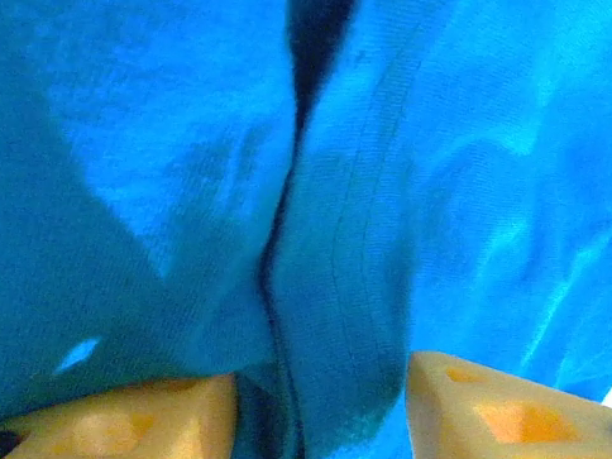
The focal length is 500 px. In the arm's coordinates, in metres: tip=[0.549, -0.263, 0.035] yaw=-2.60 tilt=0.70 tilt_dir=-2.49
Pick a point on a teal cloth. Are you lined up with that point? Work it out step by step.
Teal cloth: pixel (330, 268)
Where the gripper would land if lowered straight down: (313, 376)
Error right in the picture ~ 0.004 m
Error up in the picture ~ 0.022 m
Picture right, in the arm's axes = (cos(yaw), sin(yaw)) = (cos(-2.60), sin(-2.60)) = (-0.857, -0.516)
Picture up, in the arm's axes = (-sin(yaw), cos(yaw)) = (0.516, -0.857)
Move = error right * picture right + error up * picture up = 0.004 * (-0.857, -0.516) + 0.022 * (0.516, -0.857) = (0.008, -0.021) m
Target = tip + move = (0.549, -0.263) + (0.008, -0.021) = (0.557, -0.284) m
Length of the move = sqrt(0.008**2 + (-0.021)**2) = 0.022 m
Lined up (within 0.02 m)? 0.022 >= 0.02, so no
